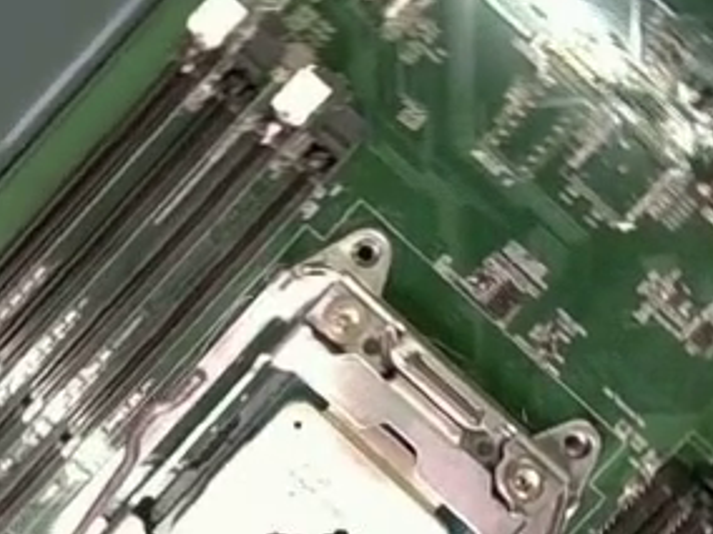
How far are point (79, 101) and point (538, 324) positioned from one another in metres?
0.10

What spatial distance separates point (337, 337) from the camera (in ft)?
0.63

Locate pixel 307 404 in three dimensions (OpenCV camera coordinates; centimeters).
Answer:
(-1.0, 2.6, 19.2)

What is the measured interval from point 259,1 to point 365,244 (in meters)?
0.05

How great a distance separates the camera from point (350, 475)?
193mm

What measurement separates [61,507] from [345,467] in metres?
0.06

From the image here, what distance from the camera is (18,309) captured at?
7.58 inches

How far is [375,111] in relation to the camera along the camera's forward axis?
198 millimetres

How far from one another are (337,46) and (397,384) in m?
0.07

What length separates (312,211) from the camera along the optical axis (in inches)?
7.81

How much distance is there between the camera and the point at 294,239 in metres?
0.20

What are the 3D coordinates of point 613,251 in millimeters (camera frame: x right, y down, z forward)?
(51, -3, 204)

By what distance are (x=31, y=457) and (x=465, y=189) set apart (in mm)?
102

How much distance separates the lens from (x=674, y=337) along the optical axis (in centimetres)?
20.6

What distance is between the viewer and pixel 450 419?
0.643 ft

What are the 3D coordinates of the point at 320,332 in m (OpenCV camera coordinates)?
(-0.007, 0.013, 0.194)

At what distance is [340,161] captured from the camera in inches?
7.75
